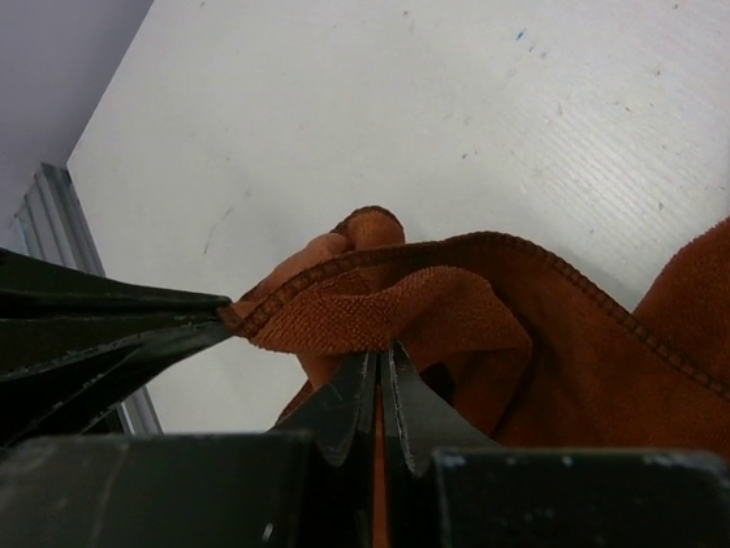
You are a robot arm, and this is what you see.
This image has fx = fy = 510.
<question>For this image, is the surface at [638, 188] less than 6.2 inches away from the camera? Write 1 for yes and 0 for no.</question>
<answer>0</answer>
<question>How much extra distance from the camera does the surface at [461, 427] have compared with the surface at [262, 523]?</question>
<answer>2.1 inches</answer>
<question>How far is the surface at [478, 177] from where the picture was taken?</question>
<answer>9.9 inches</answer>
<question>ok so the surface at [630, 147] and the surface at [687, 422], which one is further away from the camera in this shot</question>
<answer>The surface at [630, 147]</answer>
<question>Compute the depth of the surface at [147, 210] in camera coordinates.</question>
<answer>17.2 inches</answer>
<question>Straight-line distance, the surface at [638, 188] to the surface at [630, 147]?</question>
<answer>0.7 inches</answer>
